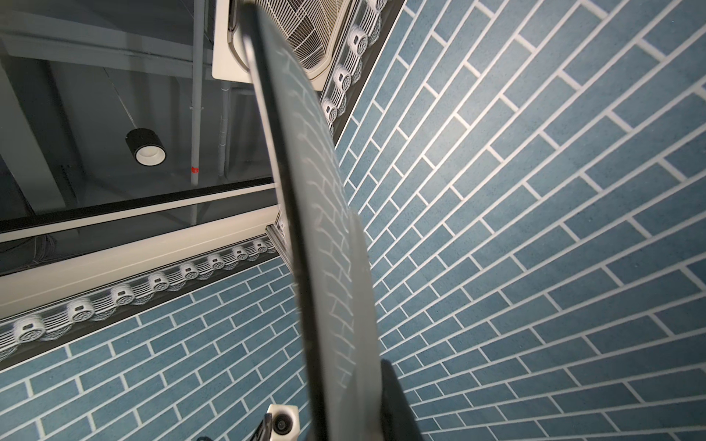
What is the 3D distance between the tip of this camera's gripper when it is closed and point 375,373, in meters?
0.02

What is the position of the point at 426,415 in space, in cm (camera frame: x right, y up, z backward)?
(19.9, -50.9, -73.4)

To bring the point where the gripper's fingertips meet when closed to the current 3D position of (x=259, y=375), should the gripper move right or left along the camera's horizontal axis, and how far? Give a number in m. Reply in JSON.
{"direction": "left", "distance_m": 0.289}

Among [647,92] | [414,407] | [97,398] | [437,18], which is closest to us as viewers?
[647,92]

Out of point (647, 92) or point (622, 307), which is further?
point (622, 307)

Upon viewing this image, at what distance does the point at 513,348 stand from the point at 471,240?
226mm

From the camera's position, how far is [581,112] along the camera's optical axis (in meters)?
0.36

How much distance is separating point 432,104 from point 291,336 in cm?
75.3

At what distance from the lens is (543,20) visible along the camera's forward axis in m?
0.36

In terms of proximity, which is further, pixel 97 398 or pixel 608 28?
pixel 97 398

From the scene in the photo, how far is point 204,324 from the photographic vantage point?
28.69 inches

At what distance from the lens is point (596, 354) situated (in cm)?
41.9

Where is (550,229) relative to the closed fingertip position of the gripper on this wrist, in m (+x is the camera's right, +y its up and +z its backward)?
(0.322, 0.053, -0.323)

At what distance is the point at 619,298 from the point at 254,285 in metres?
0.91

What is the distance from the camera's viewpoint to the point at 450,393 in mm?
651

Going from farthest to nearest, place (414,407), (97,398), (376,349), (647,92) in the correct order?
(414,407) → (97,398) → (647,92) → (376,349)

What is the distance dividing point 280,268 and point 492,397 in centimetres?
74.7

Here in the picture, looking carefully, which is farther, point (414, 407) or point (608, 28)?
point (414, 407)

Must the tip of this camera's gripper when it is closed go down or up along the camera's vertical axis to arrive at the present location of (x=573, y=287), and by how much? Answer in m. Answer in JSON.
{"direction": "down", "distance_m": 0.038}

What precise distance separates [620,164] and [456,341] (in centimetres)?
44.0

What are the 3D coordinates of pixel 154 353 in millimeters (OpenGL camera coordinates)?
(-526, -294, -638)

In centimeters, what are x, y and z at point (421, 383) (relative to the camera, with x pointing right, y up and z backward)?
(17.8, -40.7, -71.3)

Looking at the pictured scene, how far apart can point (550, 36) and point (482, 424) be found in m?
0.75

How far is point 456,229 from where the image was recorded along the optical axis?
52.3 cm

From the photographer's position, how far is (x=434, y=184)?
0.53 meters

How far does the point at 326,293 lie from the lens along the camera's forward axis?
0.06 meters

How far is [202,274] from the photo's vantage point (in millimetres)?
801
